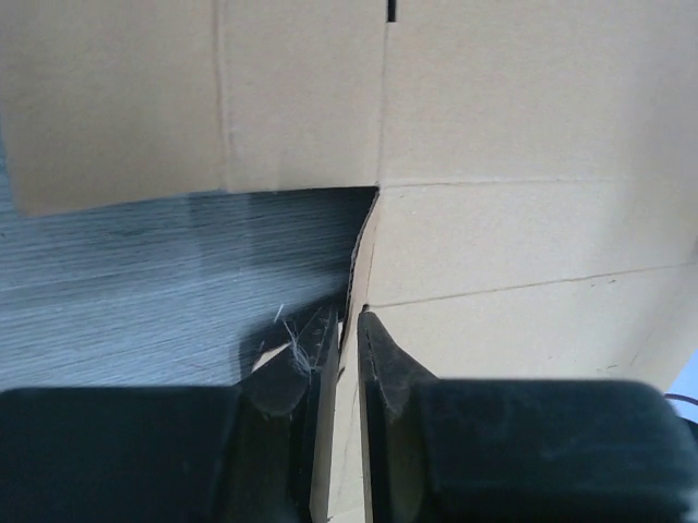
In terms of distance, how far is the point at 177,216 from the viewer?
0.502 ft

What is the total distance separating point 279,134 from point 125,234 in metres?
0.063

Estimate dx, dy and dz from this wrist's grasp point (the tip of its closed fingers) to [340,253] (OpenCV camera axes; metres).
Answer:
(-0.002, -0.022, 0.058)

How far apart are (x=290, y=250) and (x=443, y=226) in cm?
7.1

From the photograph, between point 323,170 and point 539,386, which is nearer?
point 539,386

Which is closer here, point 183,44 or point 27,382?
point 183,44

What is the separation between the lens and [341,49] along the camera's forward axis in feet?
0.466

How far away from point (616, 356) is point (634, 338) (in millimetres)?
19

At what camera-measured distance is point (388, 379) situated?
8.4cm

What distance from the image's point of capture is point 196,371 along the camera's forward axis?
0.183 metres

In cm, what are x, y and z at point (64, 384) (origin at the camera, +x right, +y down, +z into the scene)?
(-10.2, 4.3, 15.1)

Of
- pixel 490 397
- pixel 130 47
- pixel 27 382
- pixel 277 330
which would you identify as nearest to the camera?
pixel 490 397

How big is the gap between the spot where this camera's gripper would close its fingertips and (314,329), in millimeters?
32

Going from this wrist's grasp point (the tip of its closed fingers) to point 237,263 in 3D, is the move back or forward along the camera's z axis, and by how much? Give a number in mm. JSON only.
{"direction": "forward", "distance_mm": 26}

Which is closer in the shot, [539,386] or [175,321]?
[539,386]

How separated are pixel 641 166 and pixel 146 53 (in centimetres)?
24.9

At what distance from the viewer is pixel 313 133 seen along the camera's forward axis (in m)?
0.149

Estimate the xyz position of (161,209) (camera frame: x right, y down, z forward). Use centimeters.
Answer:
(-6.6, -1.9, 14.9)

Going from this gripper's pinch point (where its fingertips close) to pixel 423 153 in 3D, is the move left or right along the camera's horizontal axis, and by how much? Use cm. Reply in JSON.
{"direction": "right", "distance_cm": 3.3}

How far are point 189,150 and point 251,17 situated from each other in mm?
44

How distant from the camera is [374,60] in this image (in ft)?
0.491

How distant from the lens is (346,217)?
20.0cm

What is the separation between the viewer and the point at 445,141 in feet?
0.583

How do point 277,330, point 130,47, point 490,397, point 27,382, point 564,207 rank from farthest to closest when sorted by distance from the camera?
point 564,207, point 277,330, point 27,382, point 130,47, point 490,397

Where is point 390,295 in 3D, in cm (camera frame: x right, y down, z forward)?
(2.0, 1.6, 20.6)

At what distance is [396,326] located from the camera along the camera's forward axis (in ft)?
0.713

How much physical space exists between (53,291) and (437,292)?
16.2cm
